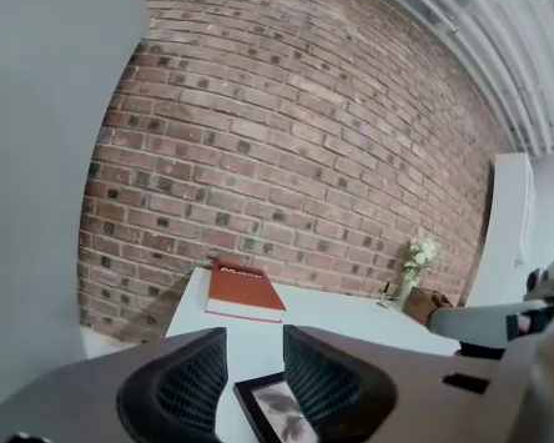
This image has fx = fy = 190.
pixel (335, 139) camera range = 0.63 meters
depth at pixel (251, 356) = 0.24 meters
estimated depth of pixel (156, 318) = 0.52 meters
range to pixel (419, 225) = 0.79 meters
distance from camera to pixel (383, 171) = 0.70 meters
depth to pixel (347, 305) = 0.60 meters
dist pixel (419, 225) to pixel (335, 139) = 0.58 meters
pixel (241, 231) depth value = 0.58 meters
